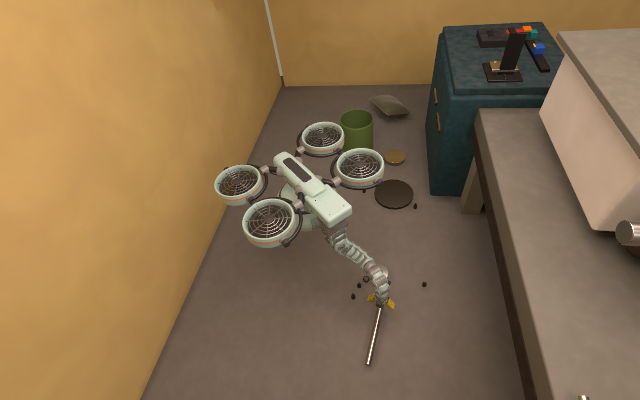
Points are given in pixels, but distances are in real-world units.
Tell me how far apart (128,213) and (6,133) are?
24.67 inches

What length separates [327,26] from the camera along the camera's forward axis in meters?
3.285

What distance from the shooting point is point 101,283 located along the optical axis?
151.2 cm

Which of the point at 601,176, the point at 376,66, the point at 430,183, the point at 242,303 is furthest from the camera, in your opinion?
the point at 376,66

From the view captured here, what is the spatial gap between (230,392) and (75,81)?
65.47 inches

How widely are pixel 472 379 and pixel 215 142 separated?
2.208m

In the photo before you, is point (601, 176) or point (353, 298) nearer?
point (601, 176)

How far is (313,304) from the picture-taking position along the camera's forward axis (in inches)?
80.64

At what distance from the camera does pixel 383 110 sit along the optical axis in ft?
10.208

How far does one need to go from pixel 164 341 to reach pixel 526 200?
2102mm

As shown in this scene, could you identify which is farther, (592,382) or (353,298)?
(353,298)

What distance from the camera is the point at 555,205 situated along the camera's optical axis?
4.597ft

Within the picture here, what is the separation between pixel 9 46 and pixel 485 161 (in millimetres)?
2034

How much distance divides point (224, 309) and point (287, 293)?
41.1cm

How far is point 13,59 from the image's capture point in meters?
1.114

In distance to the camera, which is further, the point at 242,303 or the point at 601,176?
the point at 242,303

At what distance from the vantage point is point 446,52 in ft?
7.224

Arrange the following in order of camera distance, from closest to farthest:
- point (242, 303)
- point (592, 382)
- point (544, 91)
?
point (592, 382) < point (544, 91) < point (242, 303)

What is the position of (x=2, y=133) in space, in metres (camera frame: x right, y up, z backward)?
(-1.057, 0.221, -1.093)

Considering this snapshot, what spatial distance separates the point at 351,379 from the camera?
1.748 meters

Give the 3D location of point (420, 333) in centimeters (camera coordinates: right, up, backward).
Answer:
(57.0, -75.8, -186.3)

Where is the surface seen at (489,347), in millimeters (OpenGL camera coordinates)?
(917, -798, -1776)

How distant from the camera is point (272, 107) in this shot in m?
3.598
